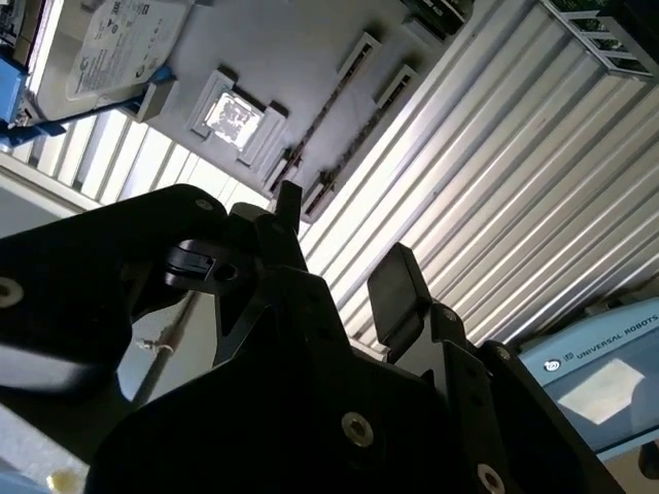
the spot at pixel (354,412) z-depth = 6.5 centimetres
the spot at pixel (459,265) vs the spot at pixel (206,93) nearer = the spot at pixel (206,93)
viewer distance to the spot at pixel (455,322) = 11.8 centimetres
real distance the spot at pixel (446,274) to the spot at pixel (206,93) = 27.4 centimetres
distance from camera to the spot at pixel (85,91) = 22.6 centimetres
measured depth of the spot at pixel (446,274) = 40.6 centimetres
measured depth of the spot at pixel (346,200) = 37.2 centimetres
